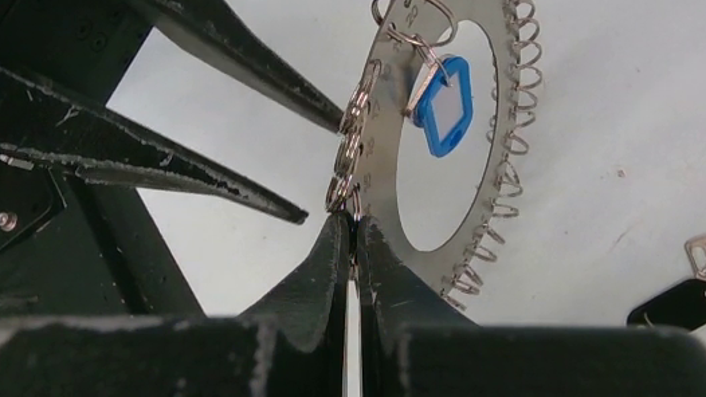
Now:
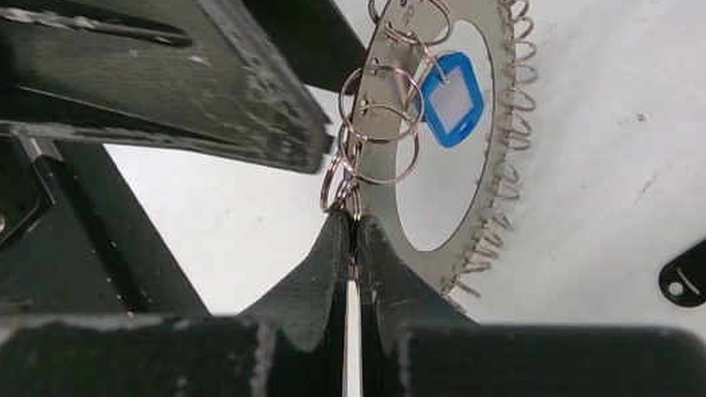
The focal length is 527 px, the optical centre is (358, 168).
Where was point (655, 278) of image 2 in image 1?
[624, 320]
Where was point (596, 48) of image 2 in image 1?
[584, 107]
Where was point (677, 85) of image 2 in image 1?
[654, 146]
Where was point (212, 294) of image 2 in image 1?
[212, 305]
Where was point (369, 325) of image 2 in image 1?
on the gripper
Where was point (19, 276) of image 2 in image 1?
[25, 274]
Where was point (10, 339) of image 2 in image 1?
on the gripper
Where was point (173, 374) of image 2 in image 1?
on the gripper
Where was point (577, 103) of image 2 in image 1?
[564, 156]
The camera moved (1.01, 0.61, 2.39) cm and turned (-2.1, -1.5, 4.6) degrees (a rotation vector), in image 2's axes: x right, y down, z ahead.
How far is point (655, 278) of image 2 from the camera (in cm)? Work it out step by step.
In image 1: (624, 320)
Lens distortion: small
With the camera's turn undone = (624, 320) rotated by (2.1, 1.5, -4.6) degrees = (650, 279)
Shift in x = 650 - 655 = -5 px, too small to triangulate
Depth ≈ 24.5 cm
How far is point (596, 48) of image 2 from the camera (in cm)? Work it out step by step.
In image 1: (584, 107)
Lens distortion: small
With the camera's turn undone = (584, 107) rotated by (2.1, 1.5, -4.6) degrees = (595, 68)
Shift in y = 68 - 48 = 20 px
Pixels from centre = 68 - 168 = -100 px
Depth = (focal length × move down - pixels from centre × move ahead) / shift = (527 × 0.61 - (-100) × 2.39) / 20 = (321.47 - (-239)) / 20 = 560.47 / 20 = 28.0 cm
